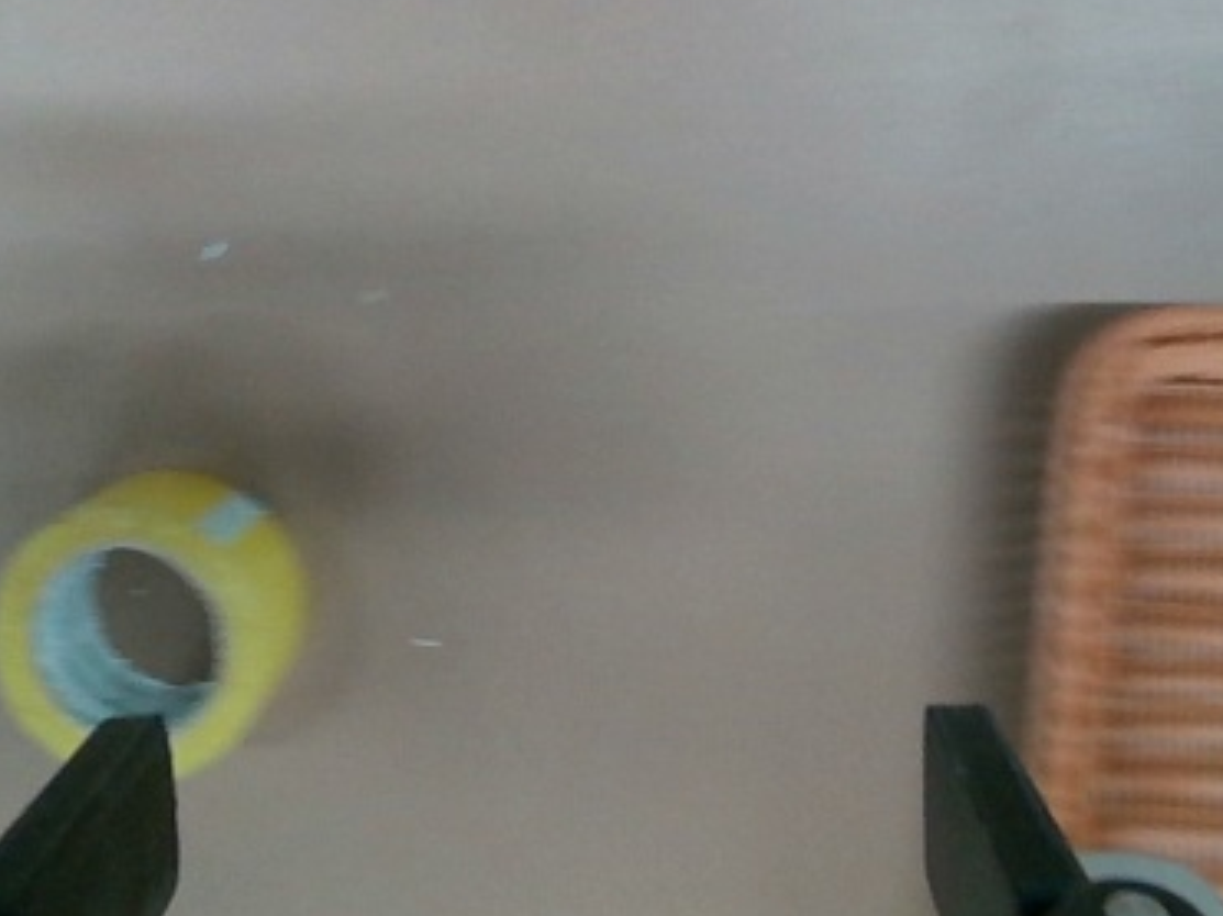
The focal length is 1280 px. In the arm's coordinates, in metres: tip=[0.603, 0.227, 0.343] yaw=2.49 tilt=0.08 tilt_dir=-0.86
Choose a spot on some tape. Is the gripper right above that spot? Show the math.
Tape: pixel (67, 677)
Where the gripper would land: (667, 338)
Offset right in the picture ≈ -0.229 m
Offset up in the picture ≈ -0.125 m
Picture right, in the arm's axes = (cos(yaw), sin(yaw)) = (cos(2.49), sin(2.49)) = (-0.795, 0.606)
Picture up, in the arm's axes = (-sin(yaw), cos(yaw)) = (-0.606, -0.795)
Move = offset right · picture right + offset up · picture up = -0.229 · (-0.795, 0.606) + (-0.125) · (-0.606, -0.795) = (0.258, -0.039) m
New position = tip + move = (0.603, 0.227) + (0.258, -0.039) = (0.861, 0.188) m
Distance to move = √(0.258² + (-0.039)²) = 0.261 m
Lined up (within 0.02 m)? 0.261 ≥ 0.02, so no
